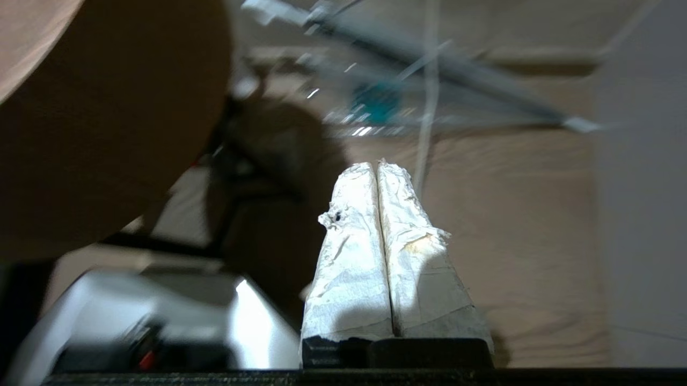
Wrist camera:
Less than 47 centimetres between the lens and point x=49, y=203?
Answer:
yes
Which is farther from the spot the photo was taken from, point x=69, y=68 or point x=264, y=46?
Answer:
point x=264, y=46
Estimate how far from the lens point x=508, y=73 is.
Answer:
72.2 centimetres
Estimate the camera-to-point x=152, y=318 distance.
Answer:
46.9 centimetres
